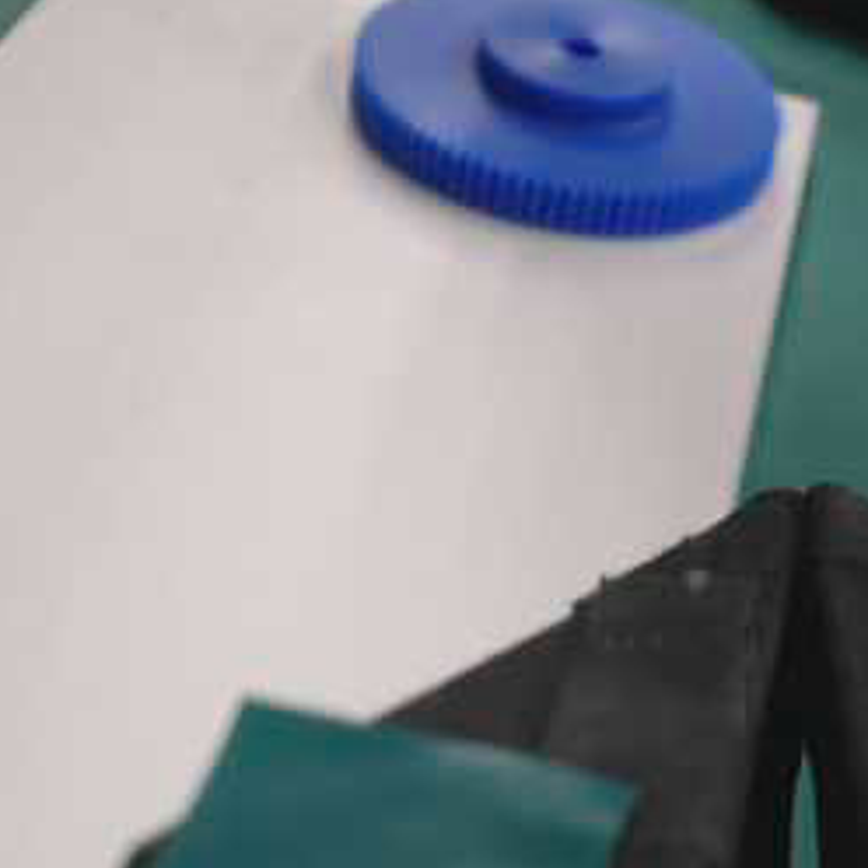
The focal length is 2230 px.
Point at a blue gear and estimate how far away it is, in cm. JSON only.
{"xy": [551, 103], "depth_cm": 58.8}
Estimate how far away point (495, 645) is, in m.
0.460
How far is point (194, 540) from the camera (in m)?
0.463
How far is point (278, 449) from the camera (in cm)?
49.1
